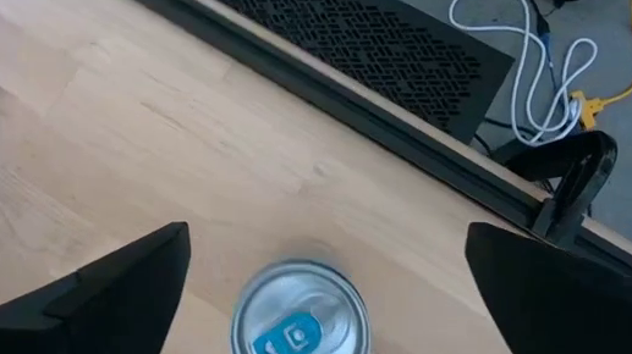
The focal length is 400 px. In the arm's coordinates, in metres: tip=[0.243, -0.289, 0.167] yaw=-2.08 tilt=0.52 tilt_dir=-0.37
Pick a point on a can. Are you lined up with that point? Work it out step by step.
Can: at (300, 322)
Spot straight below the gripper: (325, 231)
Offset right in the image ≈ -0.011 m
Offset up in the image ≈ -0.032 m
Image right, in the arm's axes = (cos(yaw), sin(yaw)) = (cos(-2.08), sin(-2.08)) = (-0.487, -0.873)
Image up, in the arm's axes = (-sin(yaw), cos(yaw)) = (0.873, -0.487)
Move = offset right × image right + offset up × image up = -0.011 × (-0.487, -0.873) + (-0.032) × (0.873, -0.487) = (-0.023, 0.025) m
Target = tip + move = (0.243, -0.289) + (-0.023, 0.025) = (0.220, -0.264) m
Distance to move = √((-0.023)² + 0.025²) = 0.034 m
Lined up (within 0.02 m)? 0.034 ≥ 0.02, so no
